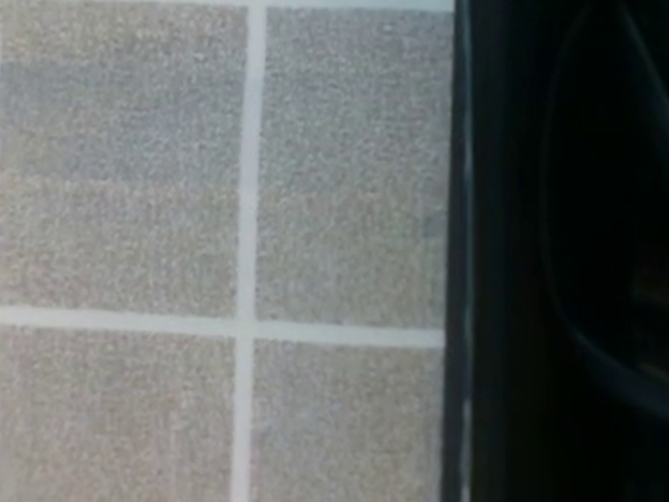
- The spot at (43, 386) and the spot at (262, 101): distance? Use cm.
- about 5.5cm
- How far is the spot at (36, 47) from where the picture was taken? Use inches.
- about 6.6in
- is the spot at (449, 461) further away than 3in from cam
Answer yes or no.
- yes
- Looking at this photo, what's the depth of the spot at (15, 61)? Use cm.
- about 16.7cm
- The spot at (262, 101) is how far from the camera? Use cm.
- about 16.3cm
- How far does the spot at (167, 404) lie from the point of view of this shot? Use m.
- about 0.166m
